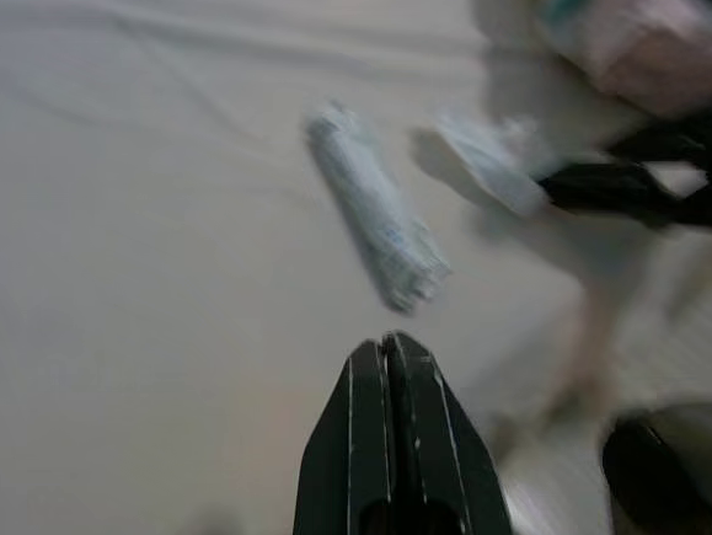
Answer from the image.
[request] Assess if the point at (449, 411) is at a larger distance from the camera than the point at (303, 132). True or false?
[reply] false
[request] What's the front-to-back distance from the point at (354, 461) to the point at (475, 226), relative to the camera (centimeters)?
[reply] Around 21.2cm, I think.
[request] Which object lies further away from the lens, the point at (448, 167) or the point at (96, 26)?
[reply] The point at (96, 26), by depth.
[request] What's the z-distance of the point at (113, 103) from the camera (centimeters)?
[reply] Roughly 33.1cm from the viewpoint.
